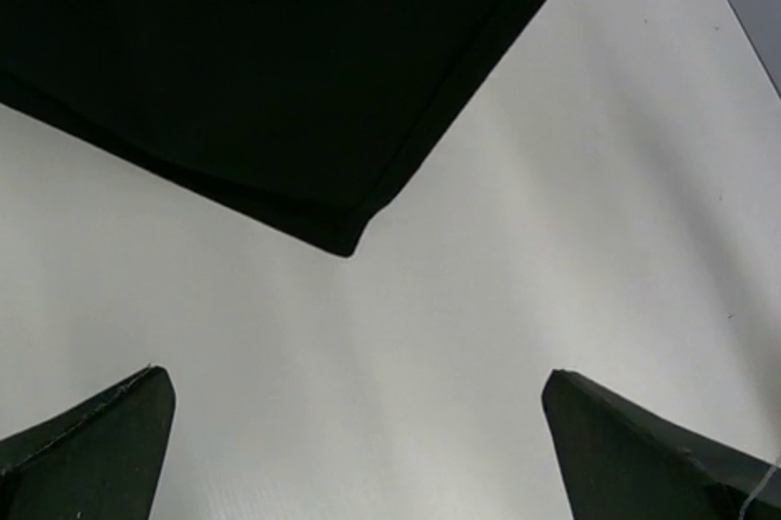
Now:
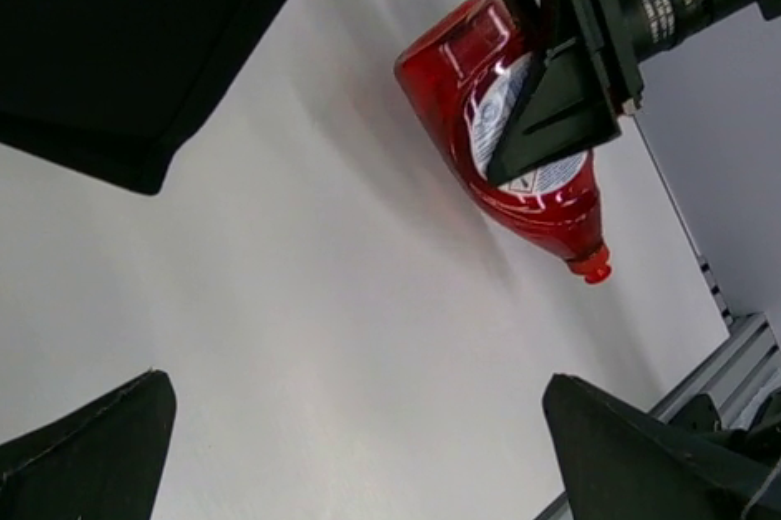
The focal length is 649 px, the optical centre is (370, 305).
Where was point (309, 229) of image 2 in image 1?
[484, 296]
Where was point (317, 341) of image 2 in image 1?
[486, 402]
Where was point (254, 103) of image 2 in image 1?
[440, 181]
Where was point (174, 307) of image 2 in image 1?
[359, 356]
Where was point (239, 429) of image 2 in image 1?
[408, 475]
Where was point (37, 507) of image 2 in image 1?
on the gripper
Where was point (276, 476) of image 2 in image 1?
out of view
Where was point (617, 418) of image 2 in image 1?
on the gripper
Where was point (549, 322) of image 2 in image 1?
[733, 409]
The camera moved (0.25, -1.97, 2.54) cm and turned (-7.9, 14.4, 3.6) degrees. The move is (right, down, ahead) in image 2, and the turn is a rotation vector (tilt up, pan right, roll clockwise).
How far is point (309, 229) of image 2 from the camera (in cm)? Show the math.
In image 1: (484, 296)
Lens distortion: small
With the camera's turn undone = (484, 296) rotated by (7.9, -14.4, -3.6) degrees = (316, 204)
Disparity in y = 204 - 229 = -25 px
Pixels from centre = 204 - 305 = -101 px
Depth = (focal length * move down - pixels from centre * move ahead) / disparity = (649 * (-1.97) - (-101) * 2.54) / (-25) = (-1278.53 - (-256.54)) / (-25) = -1021.99 / (-25) = 40.9 cm
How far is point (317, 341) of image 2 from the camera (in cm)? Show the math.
In image 1: (486, 402)
Lens distortion: small
With the camera's turn undone = (486, 402) rotated by (7.9, -14.4, -3.6) degrees = (324, 309)
Disparity in y = 309 - 341 = -32 px
Pixels from centre = 309 - 305 = 4 px
Depth = (focal length * move down - pixels from centre * move ahead) / disparity = (649 * (-1.97) - 4 * 2.54) / (-32) = (-1278.53 - 10.16) / (-32) = -1288.69 / (-32) = 40.3 cm
